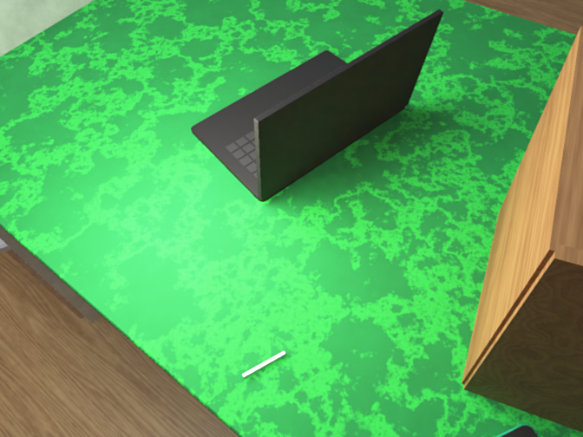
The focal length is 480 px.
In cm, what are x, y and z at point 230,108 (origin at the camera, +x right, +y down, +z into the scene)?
(-10.4, -18.6, 81.7)

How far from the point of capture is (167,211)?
71.5 cm

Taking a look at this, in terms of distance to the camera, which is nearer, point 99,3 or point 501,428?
point 501,428

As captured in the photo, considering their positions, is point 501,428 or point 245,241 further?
point 245,241

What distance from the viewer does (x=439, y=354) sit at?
55.5 cm

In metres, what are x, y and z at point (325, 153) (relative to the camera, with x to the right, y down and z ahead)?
(0.051, -0.098, 0.717)

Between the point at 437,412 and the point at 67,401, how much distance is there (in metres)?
1.313

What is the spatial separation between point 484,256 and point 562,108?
266 mm

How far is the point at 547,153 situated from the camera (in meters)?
0.407

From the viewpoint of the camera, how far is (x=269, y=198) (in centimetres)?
70.7

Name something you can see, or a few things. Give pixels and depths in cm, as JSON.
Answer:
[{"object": "laptop", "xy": [315, 111], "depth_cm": 59.8}]

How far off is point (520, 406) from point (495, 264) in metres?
0.151

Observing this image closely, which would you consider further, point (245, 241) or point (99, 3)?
point (99, 3)

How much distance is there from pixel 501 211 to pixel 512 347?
0.272 meters

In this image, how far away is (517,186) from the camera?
1.779 ft

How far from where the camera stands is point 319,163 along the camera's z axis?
73.4 cm

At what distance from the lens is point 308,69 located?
33.79 inches

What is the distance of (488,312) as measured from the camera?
1.599ft
